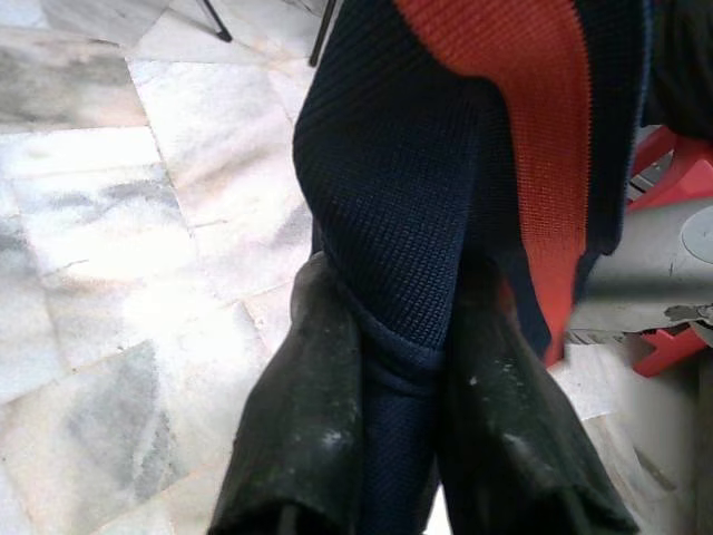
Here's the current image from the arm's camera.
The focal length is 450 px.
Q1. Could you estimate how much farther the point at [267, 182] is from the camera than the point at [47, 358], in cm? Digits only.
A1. 25.6

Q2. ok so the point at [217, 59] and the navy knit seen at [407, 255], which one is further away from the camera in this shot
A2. point at [217, 59]

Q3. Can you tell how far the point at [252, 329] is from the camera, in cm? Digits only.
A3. 81.8

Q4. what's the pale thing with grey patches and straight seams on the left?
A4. a tiled floor

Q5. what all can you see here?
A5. a navy and orange-red knit cloth held by dark gripper fingers, a marble-look tiled floor, thin dark legs at the top, and some red and grey parts on the right.

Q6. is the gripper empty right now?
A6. no, it's holding something

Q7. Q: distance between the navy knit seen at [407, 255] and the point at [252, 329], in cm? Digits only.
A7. 78.4

